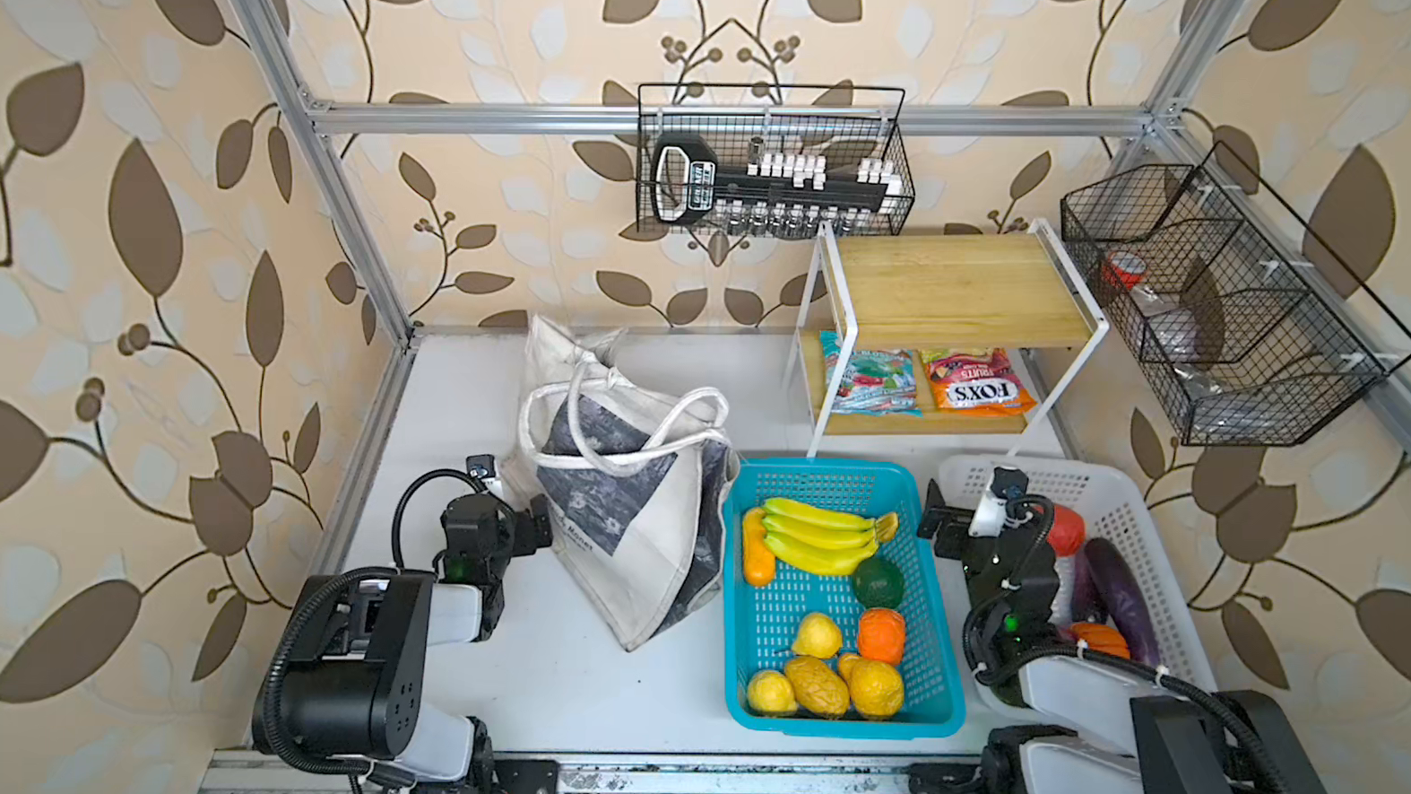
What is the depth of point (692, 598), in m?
0.86
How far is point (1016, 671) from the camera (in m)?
0.65
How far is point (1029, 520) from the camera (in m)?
0.80
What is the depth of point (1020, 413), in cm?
89.8
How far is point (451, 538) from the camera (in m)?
0.73
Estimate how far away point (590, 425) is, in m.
0.84
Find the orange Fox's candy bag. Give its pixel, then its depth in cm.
(966, 383), 90.8 cm
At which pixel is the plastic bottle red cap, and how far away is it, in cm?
(1168, 328), 72.6 cm
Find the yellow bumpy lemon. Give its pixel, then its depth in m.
(815, 683), 0.792 m
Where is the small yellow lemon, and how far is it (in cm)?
(769, 692), 78.0 cm
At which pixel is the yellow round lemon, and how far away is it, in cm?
(877, 686), 77.5 cm
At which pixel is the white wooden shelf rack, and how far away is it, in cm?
(892, 290), 81.8 cm
